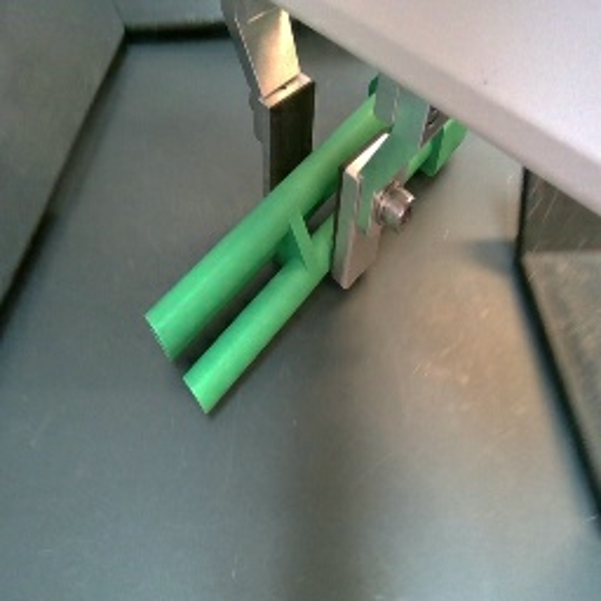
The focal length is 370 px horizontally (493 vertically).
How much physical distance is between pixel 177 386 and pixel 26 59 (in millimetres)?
150

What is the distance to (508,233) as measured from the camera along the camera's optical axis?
0.158m

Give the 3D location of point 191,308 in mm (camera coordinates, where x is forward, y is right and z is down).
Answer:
(122, -34, 1)

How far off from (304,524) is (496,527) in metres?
0.057

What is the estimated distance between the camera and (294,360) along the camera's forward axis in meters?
0.135

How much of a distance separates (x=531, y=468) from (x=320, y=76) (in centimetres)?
18.4

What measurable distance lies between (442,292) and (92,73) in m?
0.206

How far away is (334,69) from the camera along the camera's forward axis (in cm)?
22.1

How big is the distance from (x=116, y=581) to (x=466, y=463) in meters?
0.109

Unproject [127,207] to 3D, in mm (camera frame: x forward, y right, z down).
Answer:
(174, -79, -34)

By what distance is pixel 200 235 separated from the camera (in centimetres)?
16.4

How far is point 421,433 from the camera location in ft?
0.397

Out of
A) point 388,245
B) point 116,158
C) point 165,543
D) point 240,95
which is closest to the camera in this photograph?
point 165,543

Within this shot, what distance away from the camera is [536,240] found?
5.59 inches

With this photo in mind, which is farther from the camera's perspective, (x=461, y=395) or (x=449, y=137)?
(x=449, y=137)

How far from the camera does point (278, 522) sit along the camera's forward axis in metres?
0.111

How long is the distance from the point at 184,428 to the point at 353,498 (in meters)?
0.058

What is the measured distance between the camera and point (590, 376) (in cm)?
12.0

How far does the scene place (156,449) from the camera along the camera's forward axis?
0.400 feet

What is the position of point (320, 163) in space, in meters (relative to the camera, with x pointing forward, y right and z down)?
(0.141, 0.010, -0.040)

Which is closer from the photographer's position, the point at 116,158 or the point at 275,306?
the point at 275,306

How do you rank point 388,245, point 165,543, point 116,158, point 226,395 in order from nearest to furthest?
point 165,543 < point 226,395 < point 388,245 < point 116,158
